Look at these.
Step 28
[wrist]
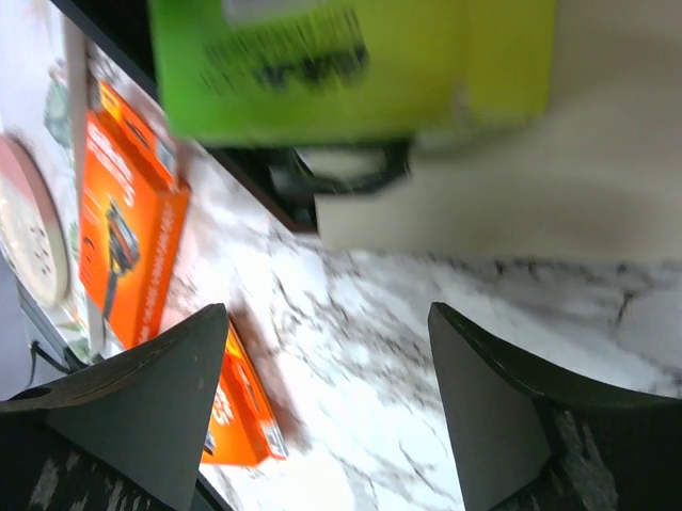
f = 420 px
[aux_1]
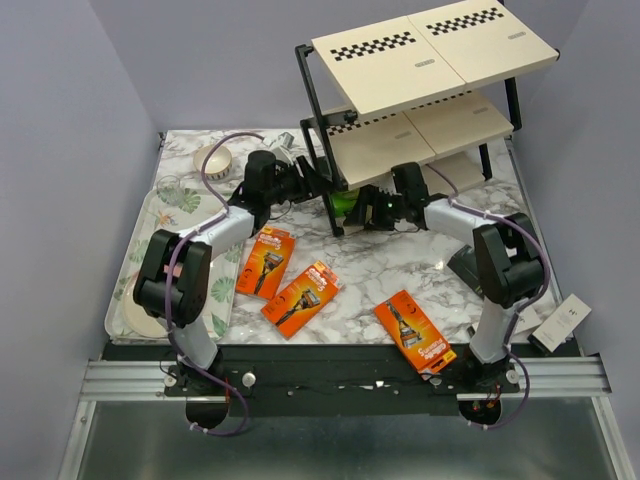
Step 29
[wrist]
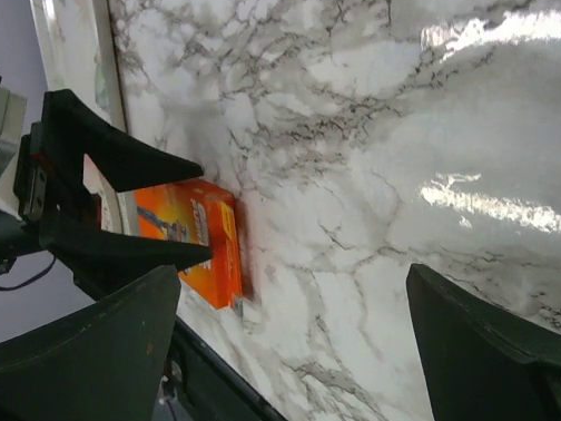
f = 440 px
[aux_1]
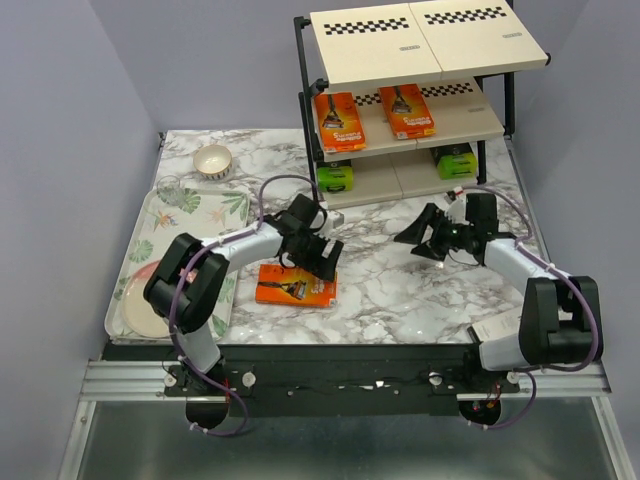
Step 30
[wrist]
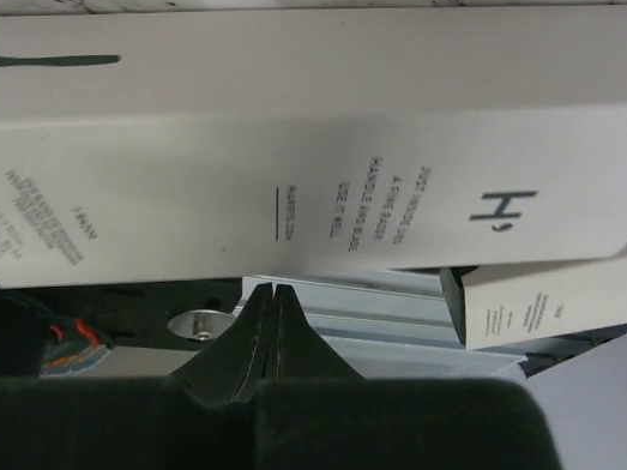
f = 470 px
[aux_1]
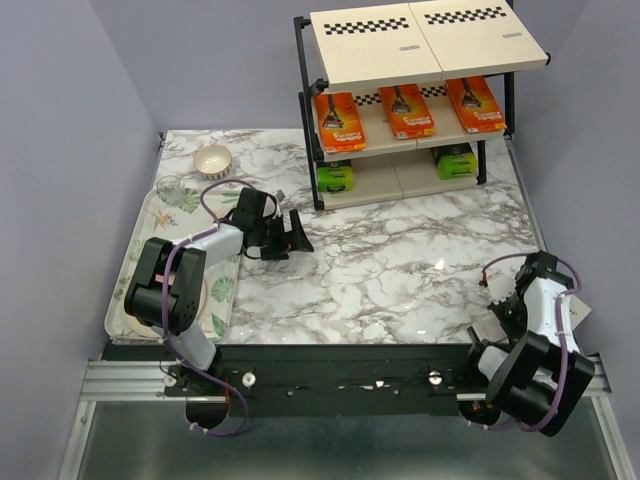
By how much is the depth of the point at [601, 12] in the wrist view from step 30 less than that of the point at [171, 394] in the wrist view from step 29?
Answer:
0.543 m
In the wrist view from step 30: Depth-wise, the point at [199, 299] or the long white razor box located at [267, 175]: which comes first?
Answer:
the long white razor box located at [267, 175]
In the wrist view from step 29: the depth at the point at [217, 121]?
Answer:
0.350 m
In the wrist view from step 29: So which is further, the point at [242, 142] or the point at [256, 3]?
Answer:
the point at [242, 142]
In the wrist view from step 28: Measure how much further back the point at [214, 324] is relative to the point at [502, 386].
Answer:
0.052 m
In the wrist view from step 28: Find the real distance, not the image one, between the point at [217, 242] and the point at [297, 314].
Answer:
0.078 m
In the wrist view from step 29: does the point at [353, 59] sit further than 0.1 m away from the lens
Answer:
yes
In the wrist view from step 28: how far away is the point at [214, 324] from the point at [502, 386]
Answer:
0.089 m
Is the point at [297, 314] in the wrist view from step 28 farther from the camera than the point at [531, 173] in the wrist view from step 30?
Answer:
yes
